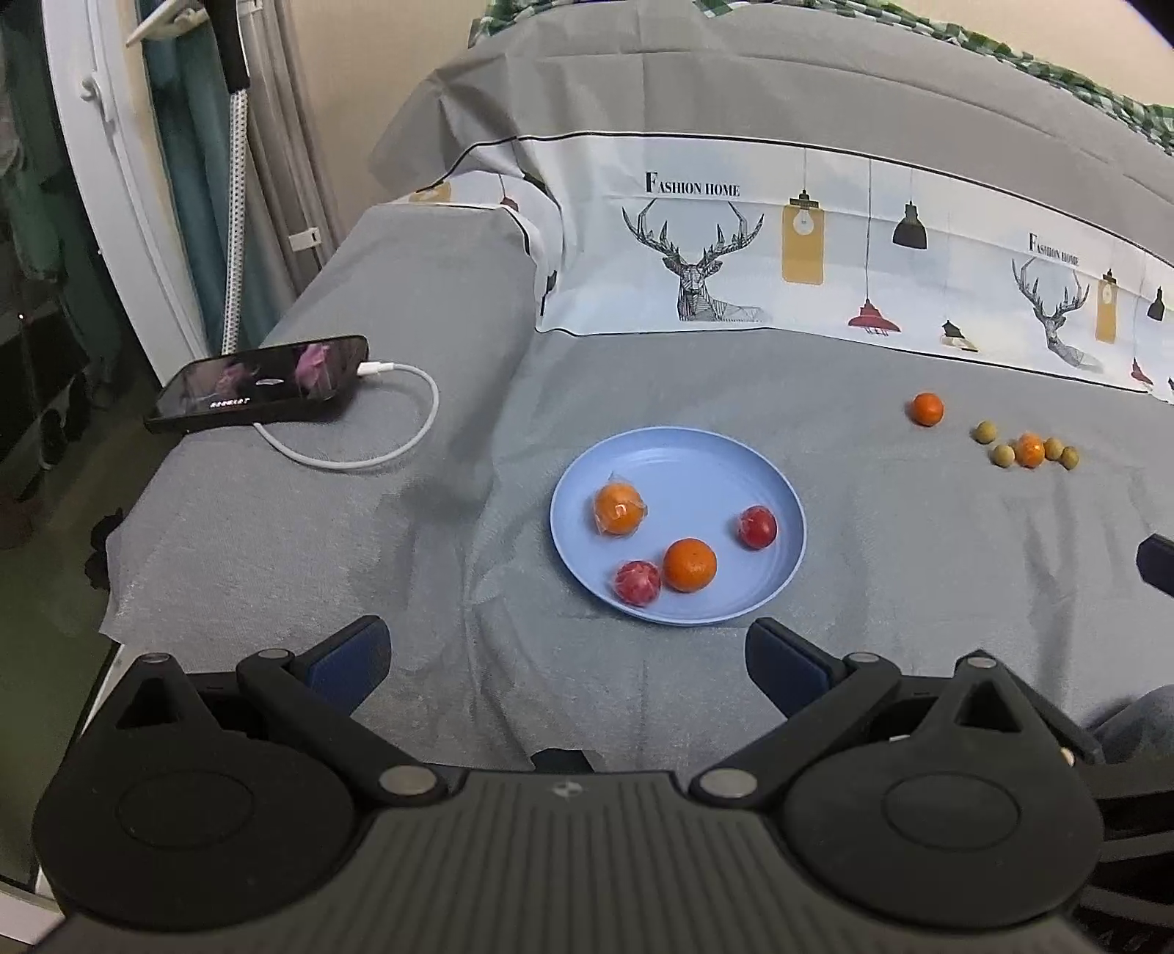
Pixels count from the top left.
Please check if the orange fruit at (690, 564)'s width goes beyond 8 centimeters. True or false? False
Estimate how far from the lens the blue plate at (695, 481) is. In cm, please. 45.4 centimeters
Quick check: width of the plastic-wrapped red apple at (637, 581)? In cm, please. 3.3 centimeters
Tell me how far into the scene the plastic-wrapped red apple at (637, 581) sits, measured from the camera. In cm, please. 36.9 centimeters
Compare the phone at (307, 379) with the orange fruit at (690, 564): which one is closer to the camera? The phone
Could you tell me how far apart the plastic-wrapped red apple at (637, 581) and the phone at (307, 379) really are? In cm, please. 25.4 centimeters
